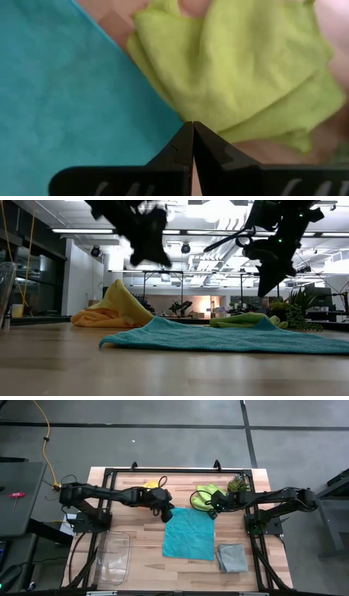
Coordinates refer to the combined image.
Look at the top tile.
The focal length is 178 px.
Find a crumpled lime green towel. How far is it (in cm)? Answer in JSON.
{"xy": [245, 70], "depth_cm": 17.5}
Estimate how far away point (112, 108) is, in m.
0.194
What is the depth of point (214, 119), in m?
0.155
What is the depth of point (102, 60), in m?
0.199
